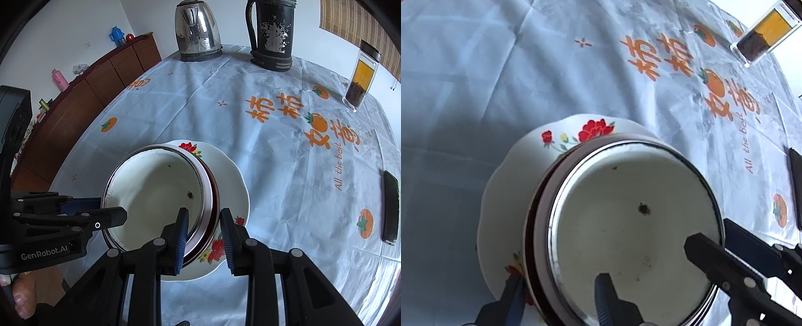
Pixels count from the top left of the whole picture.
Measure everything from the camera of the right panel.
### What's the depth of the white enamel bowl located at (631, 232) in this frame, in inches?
6.8 in

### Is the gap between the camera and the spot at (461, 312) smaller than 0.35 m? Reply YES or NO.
YES

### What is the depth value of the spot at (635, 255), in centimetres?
16.9 cm

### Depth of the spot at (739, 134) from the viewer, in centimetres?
34.7 cm

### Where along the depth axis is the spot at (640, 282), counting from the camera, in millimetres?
162 mm

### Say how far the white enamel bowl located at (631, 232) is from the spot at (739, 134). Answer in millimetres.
273 mm

